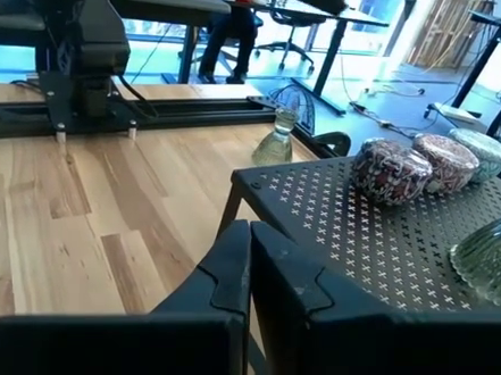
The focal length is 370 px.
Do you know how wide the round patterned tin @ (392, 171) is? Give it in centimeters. around 5.9 centimeters
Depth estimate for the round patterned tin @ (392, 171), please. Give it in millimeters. around 302 millimeters
